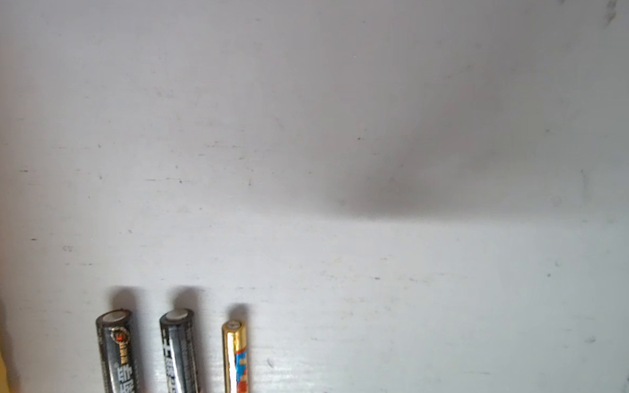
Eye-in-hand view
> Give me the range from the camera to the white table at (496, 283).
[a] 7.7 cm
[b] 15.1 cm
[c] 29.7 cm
[b]
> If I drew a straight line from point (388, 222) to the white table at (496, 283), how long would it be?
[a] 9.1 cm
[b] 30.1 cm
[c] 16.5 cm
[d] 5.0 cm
[d]
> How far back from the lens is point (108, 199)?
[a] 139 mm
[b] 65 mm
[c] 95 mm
[a]
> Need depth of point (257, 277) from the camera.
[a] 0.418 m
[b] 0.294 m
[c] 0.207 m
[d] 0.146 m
[d]
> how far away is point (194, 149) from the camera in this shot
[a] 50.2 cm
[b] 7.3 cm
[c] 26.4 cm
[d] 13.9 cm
[d]
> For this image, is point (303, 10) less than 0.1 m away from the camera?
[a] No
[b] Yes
[a]
